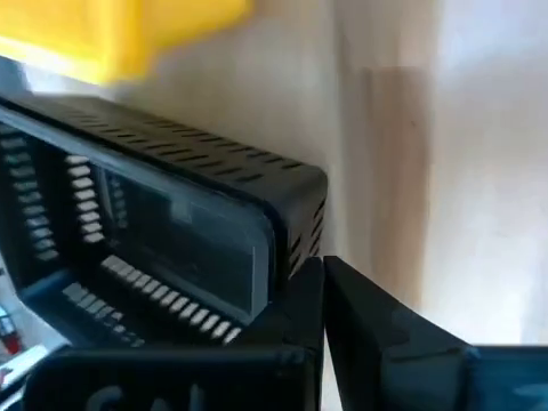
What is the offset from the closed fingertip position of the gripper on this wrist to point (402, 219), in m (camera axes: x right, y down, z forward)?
(0.047, -0.013, 0.063)

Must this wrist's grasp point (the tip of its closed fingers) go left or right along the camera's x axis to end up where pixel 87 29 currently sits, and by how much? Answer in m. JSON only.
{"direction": "left", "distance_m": 0.052}

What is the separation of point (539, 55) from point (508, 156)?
3.5cm

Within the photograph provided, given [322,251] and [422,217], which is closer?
[422,217]

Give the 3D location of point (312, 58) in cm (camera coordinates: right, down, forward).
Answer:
(1.8, -6.7, 17.0)

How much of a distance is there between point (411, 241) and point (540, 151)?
66mm

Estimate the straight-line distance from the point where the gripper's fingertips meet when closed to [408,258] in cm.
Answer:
8.6

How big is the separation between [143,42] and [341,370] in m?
0.084

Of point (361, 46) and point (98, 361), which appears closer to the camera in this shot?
point (98, 361)

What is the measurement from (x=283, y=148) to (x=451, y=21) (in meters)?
0.098

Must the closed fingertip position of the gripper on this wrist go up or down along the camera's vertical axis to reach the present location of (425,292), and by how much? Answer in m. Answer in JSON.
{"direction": "down", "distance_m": 0.023}

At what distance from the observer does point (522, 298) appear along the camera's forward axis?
150 millimetres

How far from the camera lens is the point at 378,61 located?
0.495 ft

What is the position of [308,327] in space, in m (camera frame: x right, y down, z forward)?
(0.006, 0.022, 0.065)

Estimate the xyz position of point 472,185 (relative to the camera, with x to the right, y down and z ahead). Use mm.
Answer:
(80, -8, 146)

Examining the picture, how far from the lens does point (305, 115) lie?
184 mm

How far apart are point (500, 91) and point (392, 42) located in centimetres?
4.5

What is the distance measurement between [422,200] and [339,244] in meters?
0.055

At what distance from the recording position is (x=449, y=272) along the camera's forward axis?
0.547 ft

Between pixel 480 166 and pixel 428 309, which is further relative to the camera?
pixel 428 309

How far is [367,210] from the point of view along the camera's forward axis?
7.17 inches

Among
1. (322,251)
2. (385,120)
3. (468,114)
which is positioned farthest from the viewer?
(322,251)

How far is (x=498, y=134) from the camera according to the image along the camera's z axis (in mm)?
133

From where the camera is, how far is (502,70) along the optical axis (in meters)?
0.125

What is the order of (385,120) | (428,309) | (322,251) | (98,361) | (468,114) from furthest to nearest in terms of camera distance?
1. (322,251)
2. (428,309)
3. (385,120)
4. (468,114)
5. (98,361)

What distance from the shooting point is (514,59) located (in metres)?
0.122

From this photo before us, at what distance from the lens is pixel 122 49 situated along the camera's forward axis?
7.8 cm
